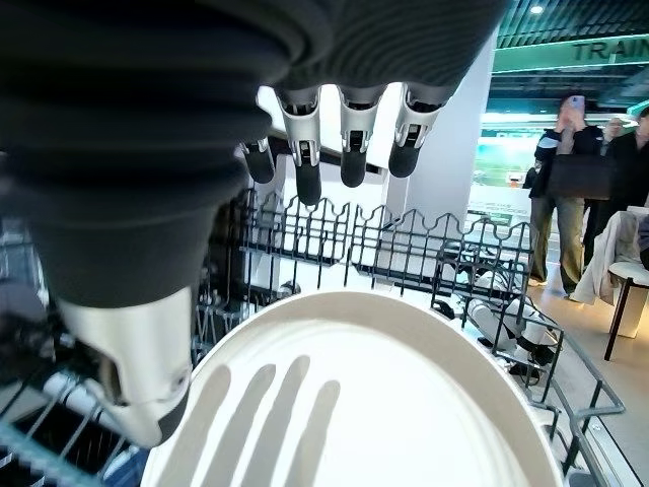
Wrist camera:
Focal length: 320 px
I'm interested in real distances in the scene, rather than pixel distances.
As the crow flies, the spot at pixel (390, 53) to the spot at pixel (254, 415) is 17.7 cm.
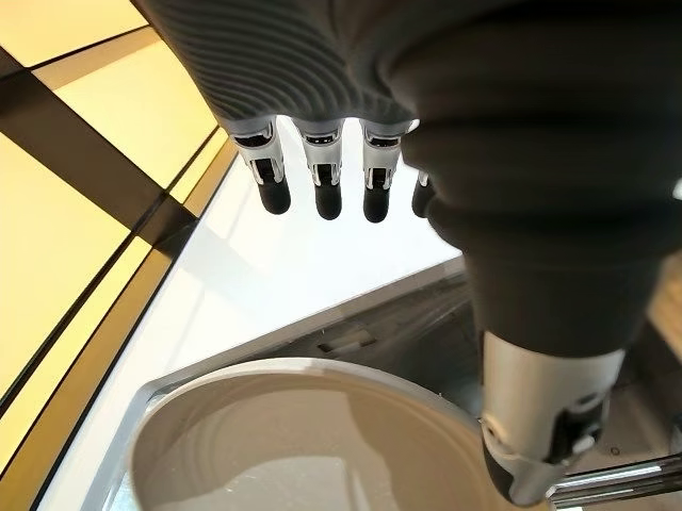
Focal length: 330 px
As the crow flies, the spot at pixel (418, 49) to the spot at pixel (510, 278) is 4.0 cm.
